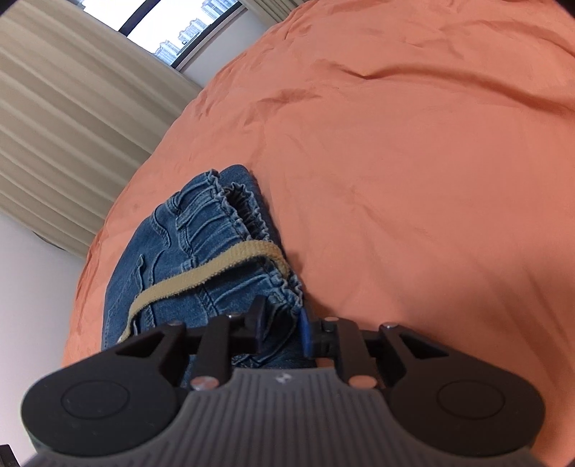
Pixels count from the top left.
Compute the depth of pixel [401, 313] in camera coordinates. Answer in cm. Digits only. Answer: 10.6
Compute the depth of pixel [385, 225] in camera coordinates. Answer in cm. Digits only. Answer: 12.8
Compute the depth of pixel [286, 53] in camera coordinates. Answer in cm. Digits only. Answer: 33.7
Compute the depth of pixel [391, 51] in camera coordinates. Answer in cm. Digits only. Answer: 17.8
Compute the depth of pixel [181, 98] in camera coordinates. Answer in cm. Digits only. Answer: 112.4
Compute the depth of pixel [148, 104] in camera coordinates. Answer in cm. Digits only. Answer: 108.0
